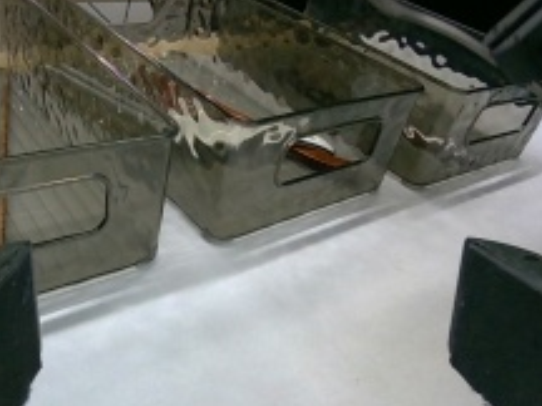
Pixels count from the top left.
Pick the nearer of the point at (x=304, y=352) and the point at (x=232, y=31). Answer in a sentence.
Measured from the camera, the closer of the point at (x=304, y=352) and the point at (x=232, y=31) is the point at (x=304, y=352).
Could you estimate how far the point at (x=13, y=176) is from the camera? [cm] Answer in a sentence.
Judging by eye, the point at (x=13, y=176) is 19.6 cm from the camera.
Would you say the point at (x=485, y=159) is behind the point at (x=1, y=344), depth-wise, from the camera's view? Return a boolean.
true
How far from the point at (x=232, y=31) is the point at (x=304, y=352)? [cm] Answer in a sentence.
Measured in 3D, the distance from the point at (x=304, y=352) to the point at (x=232, y=31) is 33.0 cm.
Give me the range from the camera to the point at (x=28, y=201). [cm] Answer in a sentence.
Measured from the camera, the point at (x=28, y=201) is 29.0 cm away.
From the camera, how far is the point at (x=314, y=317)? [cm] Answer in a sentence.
Seen from the camera, the point at (x=314, y=317) lies at a depth of 27.4 cm.
